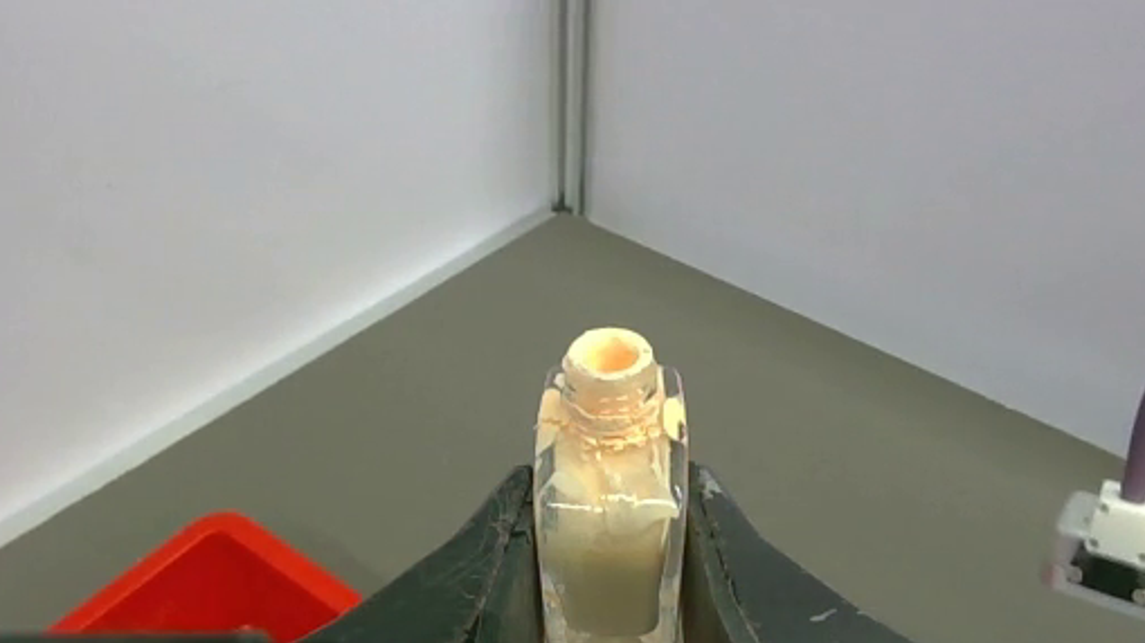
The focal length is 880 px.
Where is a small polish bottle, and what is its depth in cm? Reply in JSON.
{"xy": [612, 408], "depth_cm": 11.2}
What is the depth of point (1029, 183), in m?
0.607
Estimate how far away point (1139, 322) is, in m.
0.608
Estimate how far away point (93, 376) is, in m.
0.558
